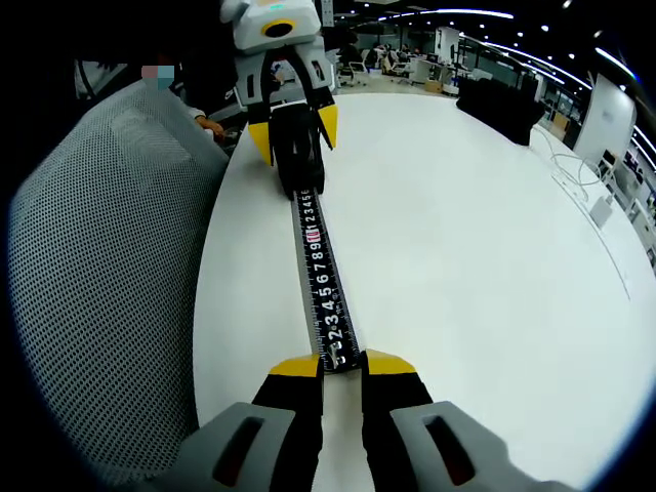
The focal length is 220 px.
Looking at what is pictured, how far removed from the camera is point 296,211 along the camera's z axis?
19.9cm

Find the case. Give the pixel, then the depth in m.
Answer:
(295,154), 0.186 m

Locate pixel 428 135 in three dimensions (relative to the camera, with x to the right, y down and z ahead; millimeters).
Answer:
(157, -196, 306)

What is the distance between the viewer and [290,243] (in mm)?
184

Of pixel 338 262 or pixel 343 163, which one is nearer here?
pixel 338 262

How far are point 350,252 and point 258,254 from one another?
0.077 m

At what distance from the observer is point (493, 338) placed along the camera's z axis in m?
0.121

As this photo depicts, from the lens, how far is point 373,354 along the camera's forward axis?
10.2cm

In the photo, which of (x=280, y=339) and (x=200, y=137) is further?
(x=200, y=137)

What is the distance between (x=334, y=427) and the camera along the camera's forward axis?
0.099 metres

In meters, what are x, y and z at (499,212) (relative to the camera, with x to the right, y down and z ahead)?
(0.187, -0.045, 0.195)

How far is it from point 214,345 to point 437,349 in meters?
0.157

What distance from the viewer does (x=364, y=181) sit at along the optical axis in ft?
0.751

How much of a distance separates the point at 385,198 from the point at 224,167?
241 mm

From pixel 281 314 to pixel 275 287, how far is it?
0.88 inches

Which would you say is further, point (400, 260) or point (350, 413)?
point (400, 260)

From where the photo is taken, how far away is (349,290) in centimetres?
15.5

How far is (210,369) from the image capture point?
12.1cm
